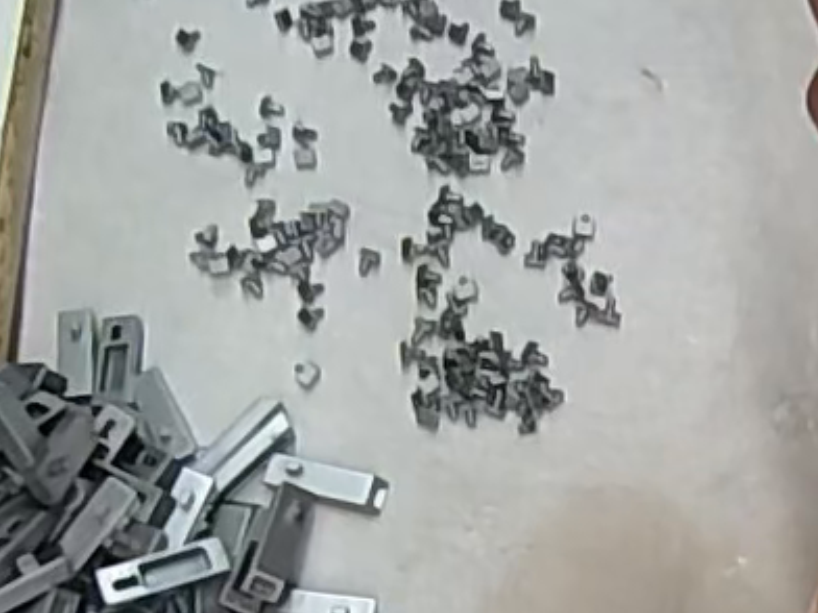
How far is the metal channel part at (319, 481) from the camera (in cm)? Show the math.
Edge pixels: (267, 467), (387, 498)
Physical size ≈ 2.6 cm
Size in pixels = sqrt((387 - 267)^2 + (498 - 467)^2) = 124 px
Focal length ≈ 1200 px
Distance from the camera = focal length * physical size / size in pixels = 1200 * 2.6 / 124 = 25.2 cm
